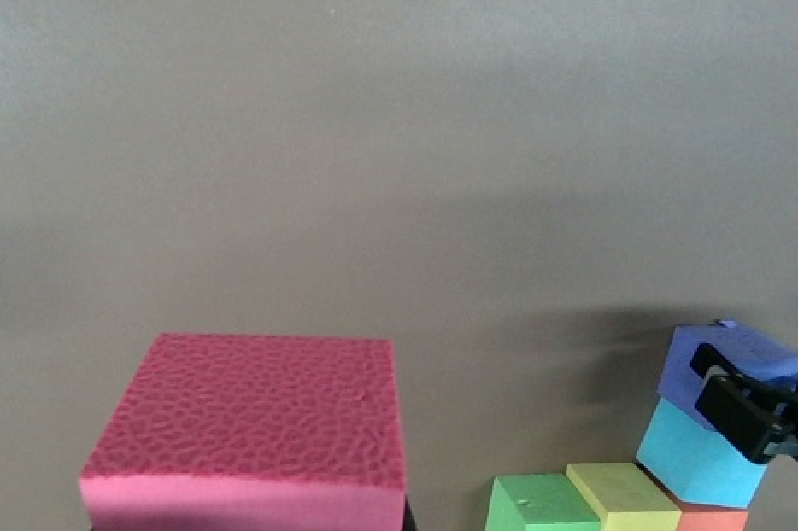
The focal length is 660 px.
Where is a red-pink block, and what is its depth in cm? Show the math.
Pixel: (241, 480)
Opposite edges: (89, 514), (402, 514)
Size in the image = 402 - 89 = 313 px
True size ≈ 5.7 cm
Distance from the camera = focal length × true size / size in the image = 660 × 5.7 / 313 = 12.0 cm
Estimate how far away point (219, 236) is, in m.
0.444
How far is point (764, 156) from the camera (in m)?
0.474
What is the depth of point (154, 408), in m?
0.136
